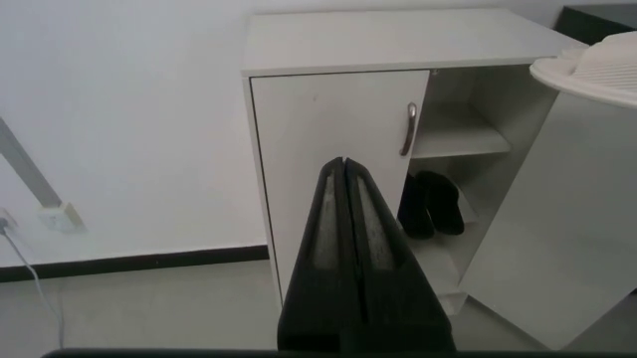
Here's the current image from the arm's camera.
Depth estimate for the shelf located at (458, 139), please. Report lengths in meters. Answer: Approximately 0.680 m.
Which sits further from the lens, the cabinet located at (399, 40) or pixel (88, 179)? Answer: Pixel (88, 179).
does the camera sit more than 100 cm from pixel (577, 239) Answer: No.
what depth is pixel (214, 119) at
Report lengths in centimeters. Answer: Approximately 77.8 cm.
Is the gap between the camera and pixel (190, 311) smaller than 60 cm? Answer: No.
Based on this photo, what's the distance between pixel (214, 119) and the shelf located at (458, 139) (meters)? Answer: Approximately 0.553 m.
